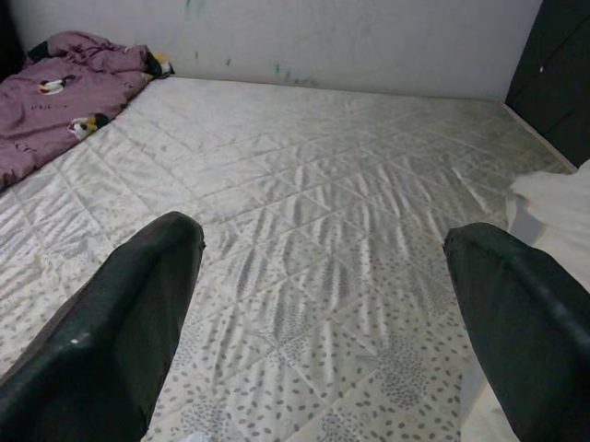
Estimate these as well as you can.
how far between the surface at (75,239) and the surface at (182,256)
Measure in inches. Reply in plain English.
distance from the surface at (75,239) to the surface at (182,256) is roughly 26.9 inches
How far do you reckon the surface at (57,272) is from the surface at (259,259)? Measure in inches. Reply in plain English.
The surface at (57,272) and the surface at (259,259) sit about 12.8 inches from each other.
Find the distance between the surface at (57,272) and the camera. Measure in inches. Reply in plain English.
From the look of it, the surface at (57,272) is 23.7 inches from the camera.
